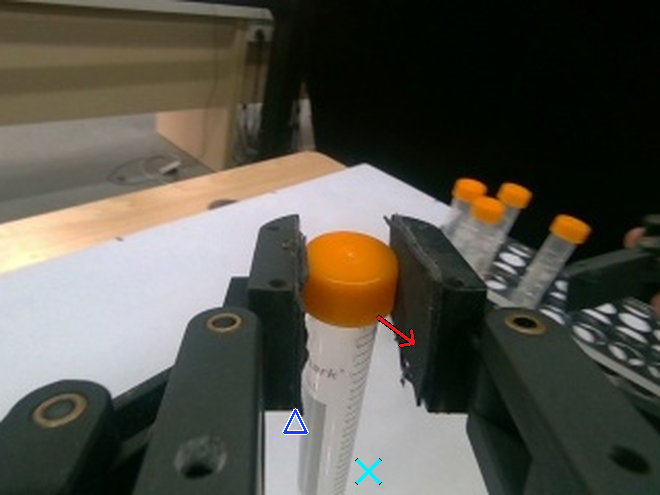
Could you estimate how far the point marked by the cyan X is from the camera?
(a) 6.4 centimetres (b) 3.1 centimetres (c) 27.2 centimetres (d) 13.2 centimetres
(c)
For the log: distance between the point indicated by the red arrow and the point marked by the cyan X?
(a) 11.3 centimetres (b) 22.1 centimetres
(b)
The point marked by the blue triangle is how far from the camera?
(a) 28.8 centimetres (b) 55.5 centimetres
(a)
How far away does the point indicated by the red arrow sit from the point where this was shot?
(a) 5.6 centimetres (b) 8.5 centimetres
(b)
